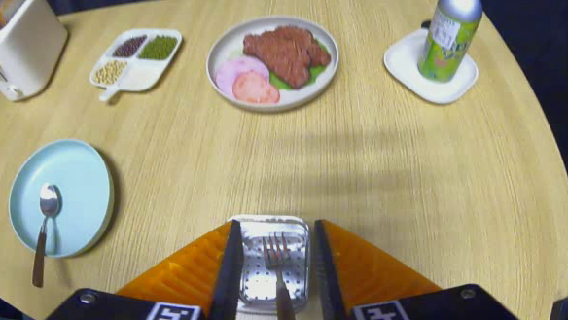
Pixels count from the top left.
How far does the camera sit from the white toaster located at column 18, row 49? (Unit: cm) Round it. Answer in JSON. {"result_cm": 42}
For this photo, is the metal bottle located at column 452, row 25 or pixel column 245, row 60 closer to the camera? Answer in JSON. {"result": "metal bottle located at column 452, row 25"}
What's the depth of the light blue plate located at column 75, row 176 in this frame? (Unit: cm) Round it. Answer in JSON. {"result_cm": 41}
Please report the distance between the lens and the wooden table located at column 406, row 171. (Unit: cm) Round it. Answer in JSON. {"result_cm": 38}
What is the true 3D distance from the wooden table located at column 406, row 171 to the light blue plate located at column 75, row 176? (Unit: cm) Round it. Answer in JSON. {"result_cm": 46}
